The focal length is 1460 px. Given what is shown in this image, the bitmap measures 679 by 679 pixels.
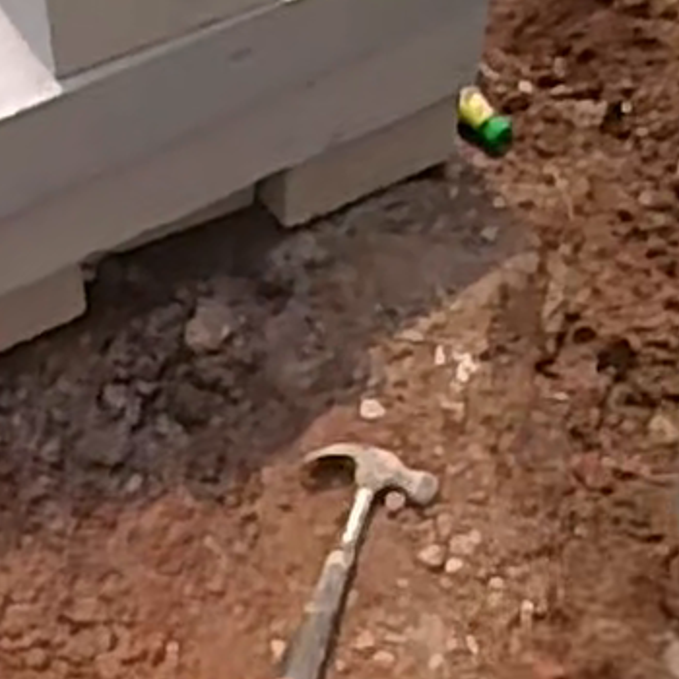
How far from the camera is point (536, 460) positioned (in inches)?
56.74

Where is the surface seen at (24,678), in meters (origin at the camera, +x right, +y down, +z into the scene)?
(-0.255, 0.272, 1.194)

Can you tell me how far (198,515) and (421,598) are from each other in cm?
20.8

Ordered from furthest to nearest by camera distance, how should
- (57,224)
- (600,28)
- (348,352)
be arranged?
(600,28) > (348,352) > (57,224)

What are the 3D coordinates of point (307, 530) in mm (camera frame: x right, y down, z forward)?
(-29, 168, 1306)

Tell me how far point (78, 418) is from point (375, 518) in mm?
283

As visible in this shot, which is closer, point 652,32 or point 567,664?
point 567,664

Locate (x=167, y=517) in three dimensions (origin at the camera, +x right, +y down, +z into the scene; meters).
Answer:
(-0.152, 0.156, 1.296)

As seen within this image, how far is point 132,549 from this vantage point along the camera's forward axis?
127.2cm

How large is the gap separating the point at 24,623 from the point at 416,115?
605 mm

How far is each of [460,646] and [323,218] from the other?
0.444 m

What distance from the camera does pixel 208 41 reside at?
1.175 meters

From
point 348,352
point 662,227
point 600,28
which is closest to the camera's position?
point 348,352

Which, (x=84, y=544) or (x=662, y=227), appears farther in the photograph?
(x=662, y=227)

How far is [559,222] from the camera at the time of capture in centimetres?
153.2

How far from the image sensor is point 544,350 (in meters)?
1.486

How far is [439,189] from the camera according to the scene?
1.507 metres

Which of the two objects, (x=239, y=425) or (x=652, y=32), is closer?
(x=239, y=425)

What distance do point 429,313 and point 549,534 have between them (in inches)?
9.34

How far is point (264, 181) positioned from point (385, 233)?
0.446 feet

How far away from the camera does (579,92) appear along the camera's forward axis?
1.695m

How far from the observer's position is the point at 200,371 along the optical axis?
1374mm

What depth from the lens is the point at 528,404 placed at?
1460 millimetres
